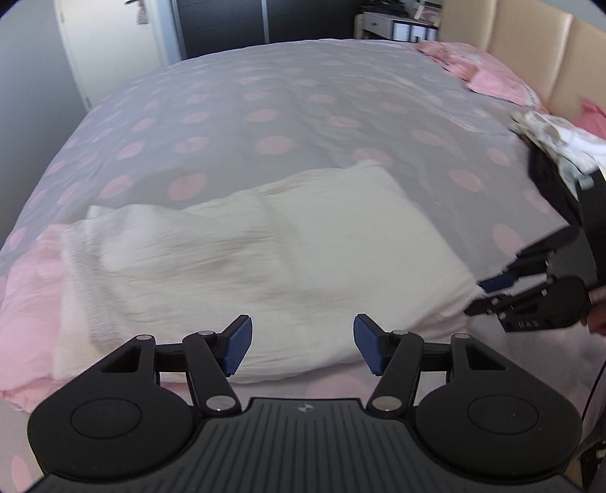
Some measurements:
How far apart are pixel [405, 48] and pixel [129, 315] in real space, point to point in centimeters? Digits only. -> 158.2
Is pixel [129, 315] located more distant from the camera compared to pixel [371, 25]? Answer yes or no. -> No
Range to pixel [199, 256] in centimeters? Digits only. -> 27.1
Can you tell how far pixel [433, 167] is from the camera in centimeters? Digits only. -> 48.0
Under 55 cm from the camera, pixel [405, 48]? Answer yes or no. -> No
Which lies at the greater depth: pixel [493, 363] or pixel [275, 19]? -> pixel [275, 19]
distance from pixel [493, 363] to pixel [199, 256] in centimeters? Digits only. -> 26.3
Estimate, in the real 3D scene, the distance from pixel [371, 25] to pixel [433, 167]. Report lengths in centimeters. Digits only. -> 177.1
